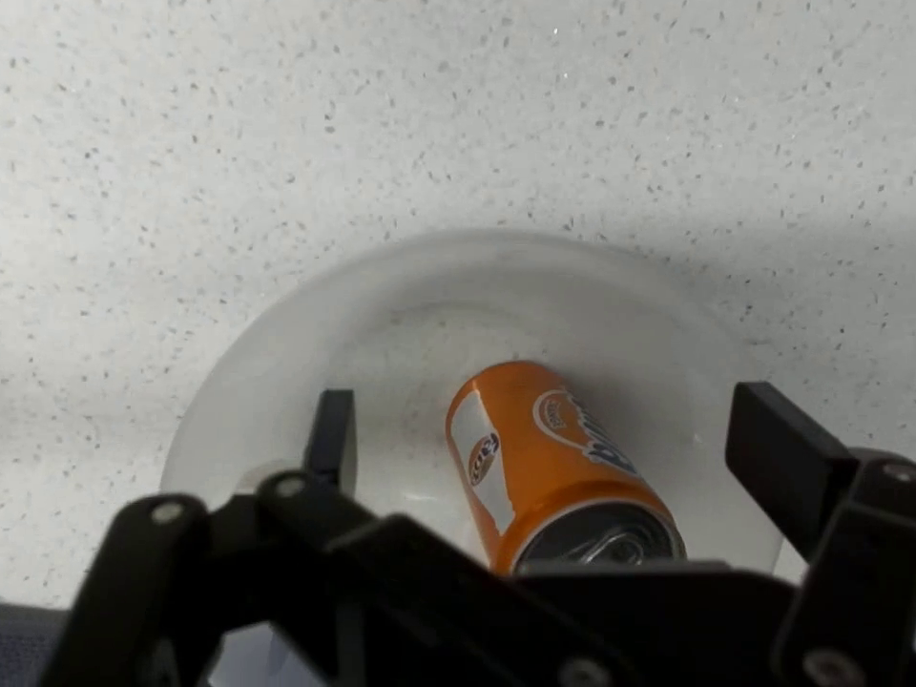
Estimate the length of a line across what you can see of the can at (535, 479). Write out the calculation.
Actual size ≈ 5.2 cm
Edges: (469, 504), (619, 450)
Size in pixels = √((619 − 469)² + (504 − 450)²) = 159 px
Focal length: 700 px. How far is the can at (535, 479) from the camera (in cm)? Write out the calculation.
Distance = focal length × actual size / size in pixels = 700 × 5.2 / 159 = 22.9 cm
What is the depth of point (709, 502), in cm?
32.4
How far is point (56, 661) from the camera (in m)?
0.08
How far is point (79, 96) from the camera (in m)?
0.24
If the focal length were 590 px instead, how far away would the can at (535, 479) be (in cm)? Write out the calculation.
Distance = focal length × actual size / size in pixels = 590 × 5.2 / 159 = 19.3 cm
